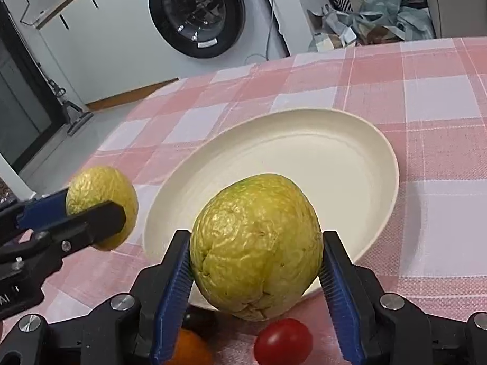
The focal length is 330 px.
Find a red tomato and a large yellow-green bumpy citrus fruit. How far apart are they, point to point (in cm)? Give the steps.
Red tomato: pixel (283, 345), depth ≈ 14.1 cm
Large yellow-green bumpy citrus fruit: pixel (256, 240), depth ≈ 9.1 cm
Difference in the image plane ≈ 6.9 cm
Depth difference = 14.1 - 9.1 = 5.0 cm
Total distance = √(difference in the image plane² + depth difference²) = √(6.9² + 5.0²) = 8.5 cm
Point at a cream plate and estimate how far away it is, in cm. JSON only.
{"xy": [336, 156], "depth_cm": 25.7}
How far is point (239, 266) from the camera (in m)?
0.090
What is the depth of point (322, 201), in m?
0.232
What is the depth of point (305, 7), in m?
1.230
